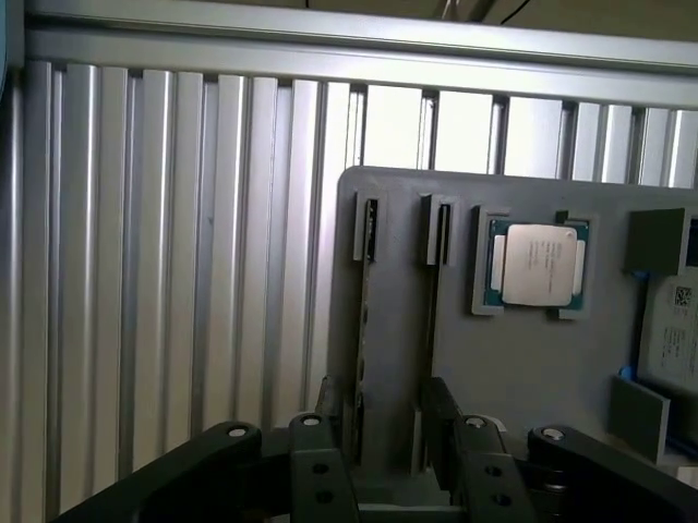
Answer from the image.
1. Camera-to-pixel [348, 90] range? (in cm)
23.7cm
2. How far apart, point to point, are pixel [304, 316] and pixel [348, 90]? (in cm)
12.8cm
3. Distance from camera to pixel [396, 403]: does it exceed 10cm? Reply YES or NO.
YES
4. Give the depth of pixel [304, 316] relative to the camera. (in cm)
24.3cm
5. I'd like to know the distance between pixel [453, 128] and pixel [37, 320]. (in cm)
25.6cm
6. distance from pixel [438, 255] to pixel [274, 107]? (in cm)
12.1cm
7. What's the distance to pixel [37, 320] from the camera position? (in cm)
23.8cm
